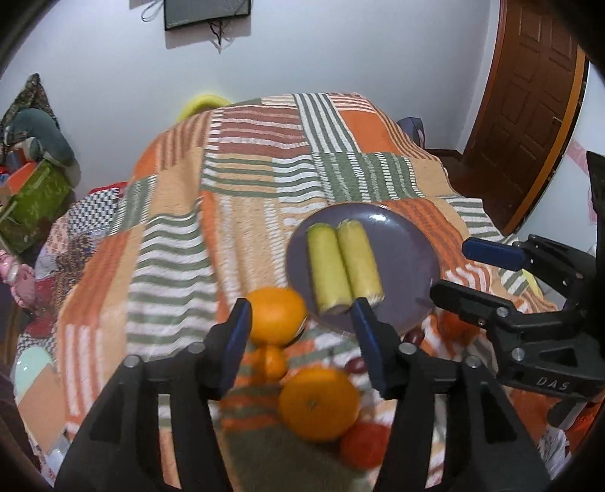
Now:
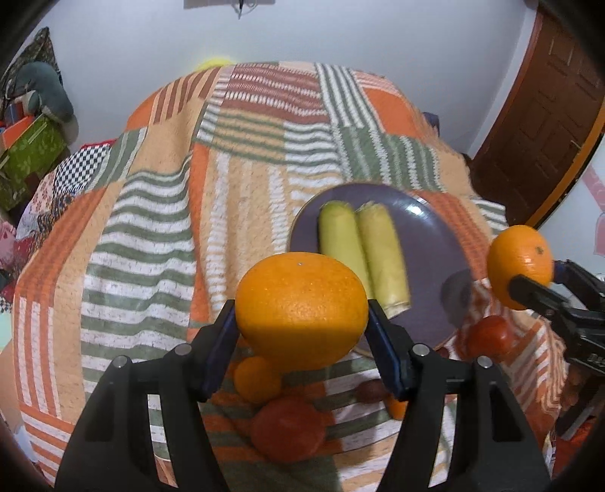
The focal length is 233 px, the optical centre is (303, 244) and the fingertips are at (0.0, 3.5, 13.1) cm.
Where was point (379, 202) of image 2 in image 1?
[353, 219]
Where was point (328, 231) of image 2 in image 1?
[313, 248]
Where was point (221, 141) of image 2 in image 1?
[222, 184]
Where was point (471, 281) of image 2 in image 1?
[442, 272]
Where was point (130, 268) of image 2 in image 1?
[163, 292]
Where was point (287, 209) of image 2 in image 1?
[282, 234]
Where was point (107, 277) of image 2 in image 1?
[146, 302]
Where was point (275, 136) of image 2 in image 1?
[266, 172]
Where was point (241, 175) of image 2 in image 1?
[242, 211]
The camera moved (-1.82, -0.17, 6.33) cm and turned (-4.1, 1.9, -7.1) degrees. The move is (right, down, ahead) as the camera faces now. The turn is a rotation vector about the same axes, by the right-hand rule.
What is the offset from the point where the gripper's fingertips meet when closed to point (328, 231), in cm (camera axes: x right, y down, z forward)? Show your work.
In image 1: (313, 248)
Lens distortion: small
Without the rotation = (313, 248) rotated by (4.1, -1.9, 7.1) degrees = (306, 232)
Disparity in x = 306 - 328 = -22 px
Pixels from centre = 306 - 303 = 3 px
Depth = (focal length × move right - pixels from centre × move ahead) / disparity = (233 × (-1.82) - 3 × 6.33) / (-22) = (-424.06 - 18.99) / (-22) = -443.05 / (-22) = 20.1 cm
Right of the camera = (x - centre x) × depth / focal length = (328 - 303) × 20.1 / 233 = 2.2 cm
Down from the camera = (y - centre y) × depth / focal length = (231 - 244) × 20.1 / 233 = -1.1 cm
From the fingertips = (right, down, depth) - fingertips = (2.2, -1.1, 20.1) - (0.0, 3.5, 13.1) = (2.2, -4.6, 7.0) cm
Is that point where the fingertips would close? no
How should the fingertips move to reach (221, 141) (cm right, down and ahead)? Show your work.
In image 1: (222, 184)
Lens distortion: too large to triangulate
Estimated depth ≈ 25.5 cm
Right of the camera ≈ -10.2 cm
Down from the camera ≈ -12.7 cm
From the fingertips = (right, down, depth) - fingertips = (-10.2, -12.7, 25.5) - (0.0, 3.5, 13.1) = (-10.2, -16.2, 12.4) cm
Is that point where the fingertips would close? no
